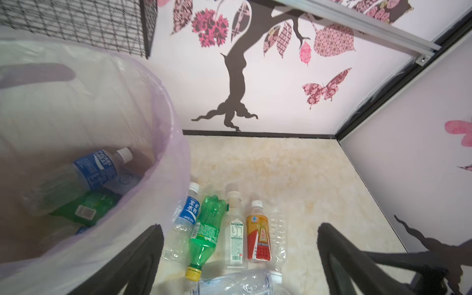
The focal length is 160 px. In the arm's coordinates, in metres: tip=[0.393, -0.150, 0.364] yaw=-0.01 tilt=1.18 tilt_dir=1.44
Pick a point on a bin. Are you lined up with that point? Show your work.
Bin: pixel (168, 107)
Going straight down, the gripper lands at: (192, 273)
Gap right in the image ≈ -0.074 m
Gap up in the image ≈ 0.147 m
Image right, in the arm's axes = (cos(yaw), sin(yaw)) = (cos(-0.01), sin(-0.01)) = (1.000, -0.010)
Image up, in the arm's axes = (-sin(yaw), cos(yaw)) = (0.010, 1.000)
Move = gap right · image right + gap up · image up = -0.074 · (1.000, -0.010) + 0.147 · (0.010, 1.000) = (-0.073, 0.148) m
Goal = tip + move = (0.393, -0.150) + (-0.073, 0.148) = (0.320, -0.002) m
Distance to move = √((-0.073)² + 0.148²) = 0.165 m
Lined up (within 0.02 m)? 0.165 ≥ 0.02, so no
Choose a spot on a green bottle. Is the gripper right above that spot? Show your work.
Green bottle: pixel (89, 206)
Going straight down, the gripper lands at: (192, 273)
Gap right in the image ≈ -0.213 m
Gap up in the image ≈ 0.094 m
Image right, in the arm's axes = (cos(yaw), sin(yaw)) = (cos(-0.01), sin(-0.01)) = (1.000, -0.010)
Image up, in the arm's axes = (-sin(yaw), cos(yaw)) = (0.010, 1.000)
Move = gap right · image right + gap up · image up = -0.213 · (1.000, -0.010) + 0.094 · (0.010, 1.000) = (-0.212, 0.096) m
Goal = tip + move = (0.393, -0.150) + (-0.212, 0.096) = (0.181, -0.054) m
Distance to move = √((-0.212)² + 0.096²) = 0.233 m
Lined up (within 0.02 m)? 0.233 ≥ 0.02, so no
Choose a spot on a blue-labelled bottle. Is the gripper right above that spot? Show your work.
Blue-labelled bottle: pixel (97, 168)
Going straight down, the gripper lands at: (192, 273)
Gap right in the image ≈ -0.207 m
Gap up in the image ≈ 0.144 m
Image right, in the arm's axes = (cos(yaw), sin(yaw)) = (cos(-0.01), sin(-0.01)) = (1.000, -0.010)
Image up, in the arm's axes = (-sin(yaw), cos(yaw)) = (0.010, 1.000)
Move = gap right · image right + gap up · image up = -0.207 · (1.000, -0.010) + 0.144 · (0.010, 1.000) = (-0.206, 0.146) m
Goal = tip + move = (0.393, -0.150) + (-0.206, 0.146) = (0.187, -0.004) m
Distance to move = √((-0.206)² + 0.146²) = 0.252 m
Lined up (within 0.02 m)? 0.252 ≥ 0.02, so no
